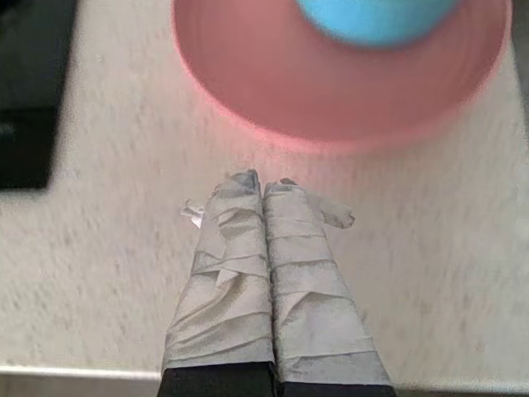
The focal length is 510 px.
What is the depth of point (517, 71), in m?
0.30
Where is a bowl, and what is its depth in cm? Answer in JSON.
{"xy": [384, 9], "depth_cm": 27.7}
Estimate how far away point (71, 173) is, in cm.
31.7
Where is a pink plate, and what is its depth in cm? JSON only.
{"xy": [325, 95], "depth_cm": 30.4}
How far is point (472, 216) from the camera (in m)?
0.28
